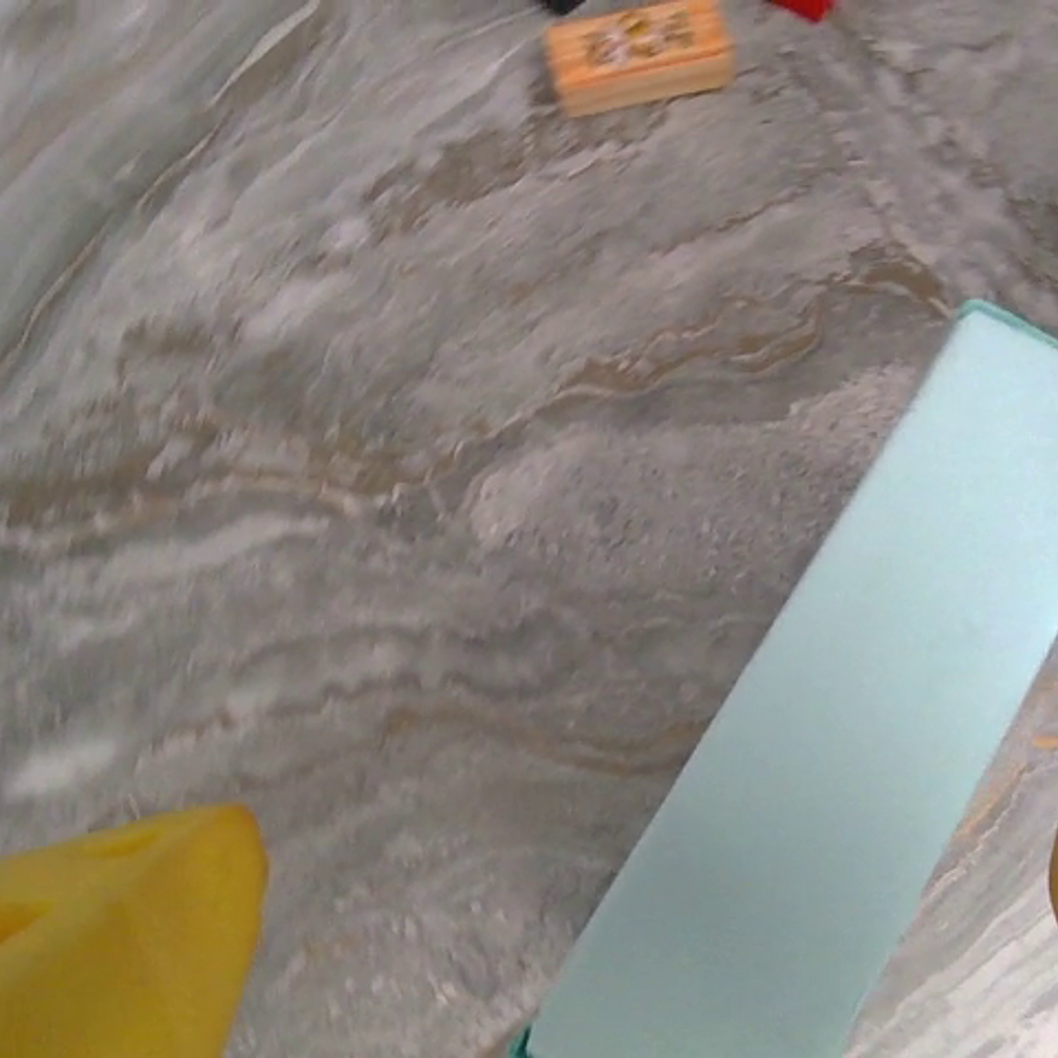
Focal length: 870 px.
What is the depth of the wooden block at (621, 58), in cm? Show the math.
Real size ≈ 6.2 cm
Edge pixels: (552, 73), (731, 36)
Size in pixels = √((731 - 552)² + (73 - 36)²) = 183 px
Distance from the camera = focal length × real size / size in pixels = 870 × 6.2 / 183 = 29.5 cm
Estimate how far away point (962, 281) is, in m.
0.277
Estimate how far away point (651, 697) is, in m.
0.245
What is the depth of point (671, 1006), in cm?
12.8
